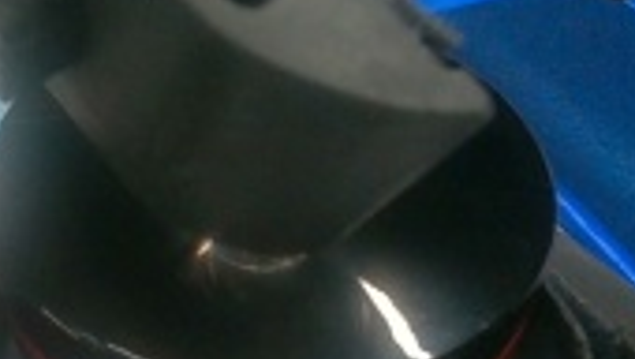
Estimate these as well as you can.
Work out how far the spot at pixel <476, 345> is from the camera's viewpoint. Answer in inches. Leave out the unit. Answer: 3.0
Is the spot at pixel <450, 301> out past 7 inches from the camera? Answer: no
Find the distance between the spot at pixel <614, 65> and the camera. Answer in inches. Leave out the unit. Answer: 9.1
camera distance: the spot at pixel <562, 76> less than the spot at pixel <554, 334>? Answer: no
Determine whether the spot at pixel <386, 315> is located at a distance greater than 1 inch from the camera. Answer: yes
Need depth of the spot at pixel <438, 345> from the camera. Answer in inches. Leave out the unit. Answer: 2.9
